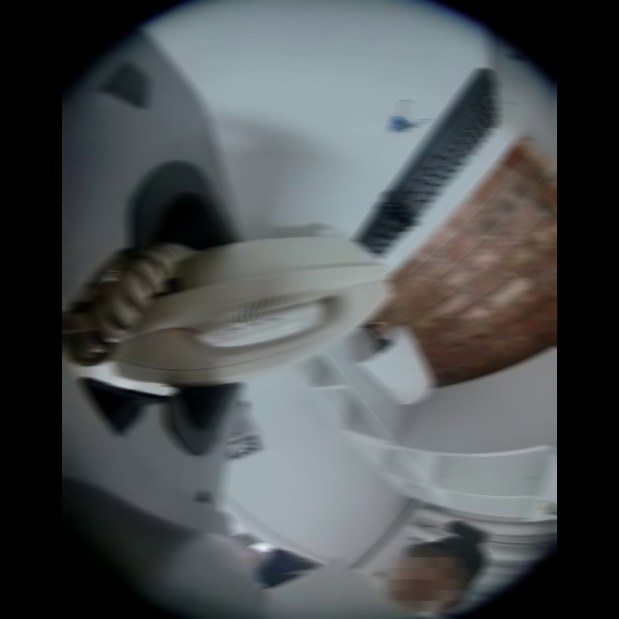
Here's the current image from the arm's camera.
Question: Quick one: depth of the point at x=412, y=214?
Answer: 20.3 cm

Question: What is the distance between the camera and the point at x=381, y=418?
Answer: 34.9 cm

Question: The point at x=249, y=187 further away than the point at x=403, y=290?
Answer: No

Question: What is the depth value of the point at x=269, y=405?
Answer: 77.9 cm

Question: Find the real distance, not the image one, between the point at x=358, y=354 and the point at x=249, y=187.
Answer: 44.8 cm

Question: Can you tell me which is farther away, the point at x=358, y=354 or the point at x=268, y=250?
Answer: The point at x=358, y=354

